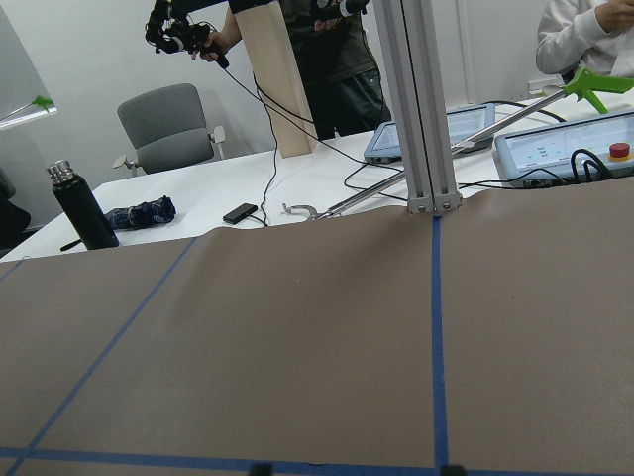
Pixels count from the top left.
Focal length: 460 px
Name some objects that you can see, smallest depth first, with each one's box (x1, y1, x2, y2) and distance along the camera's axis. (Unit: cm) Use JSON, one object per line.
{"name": "aluminum extrusion post", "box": [373, 0, 461, 213], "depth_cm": 51.3}
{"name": "green reacher grabber tool", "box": [561, 68, 634, 114], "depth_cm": 96.6}
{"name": "black thermos bottle", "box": [47, 161, 119, 250], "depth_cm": 100.1}
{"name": "folded dark umbrella", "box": [105, 196, 176, 230], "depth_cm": 113.0}
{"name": "gray office chair", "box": [112, 83, 225, 176], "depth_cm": 253.3}

